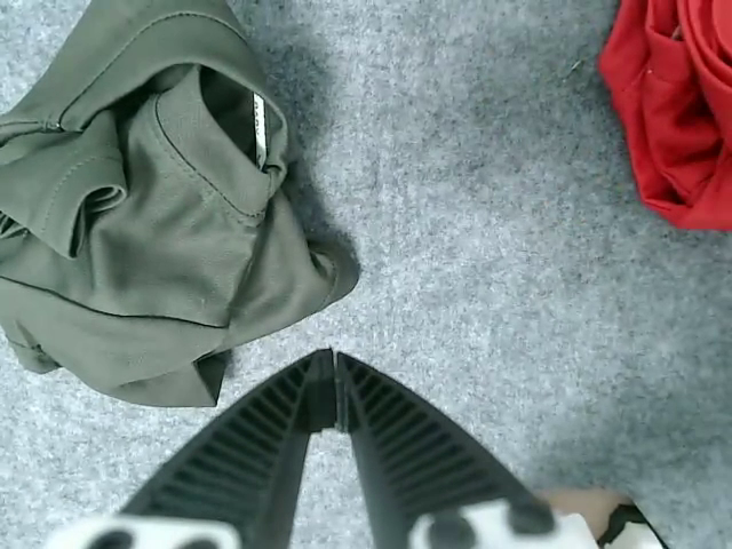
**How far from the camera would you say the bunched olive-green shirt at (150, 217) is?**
approx. 18.7cm

